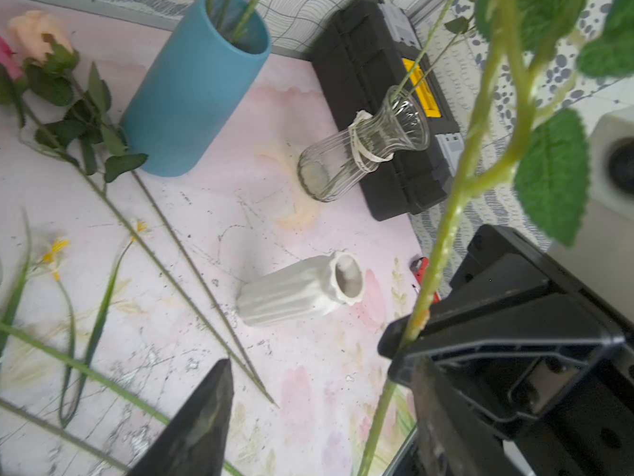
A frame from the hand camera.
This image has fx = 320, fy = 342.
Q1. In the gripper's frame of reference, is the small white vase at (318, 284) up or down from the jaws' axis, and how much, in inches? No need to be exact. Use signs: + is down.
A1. 5

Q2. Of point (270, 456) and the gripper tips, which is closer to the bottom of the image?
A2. point (270, 456)

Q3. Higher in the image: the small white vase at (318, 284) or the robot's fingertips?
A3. the small white vase at (318, 284)

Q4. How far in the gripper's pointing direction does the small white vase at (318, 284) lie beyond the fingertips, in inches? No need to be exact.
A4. 7

